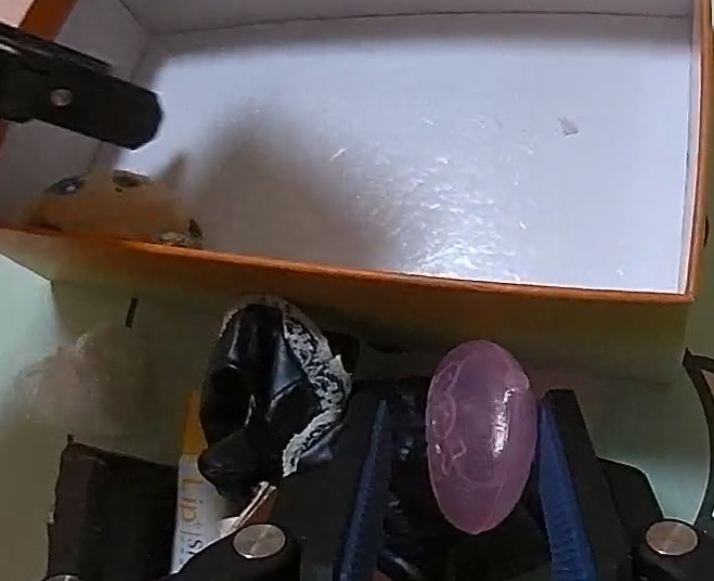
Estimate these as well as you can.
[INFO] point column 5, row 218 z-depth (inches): 9.3
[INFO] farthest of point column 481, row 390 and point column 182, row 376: point column 182, row 376
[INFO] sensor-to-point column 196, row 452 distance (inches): 7.4
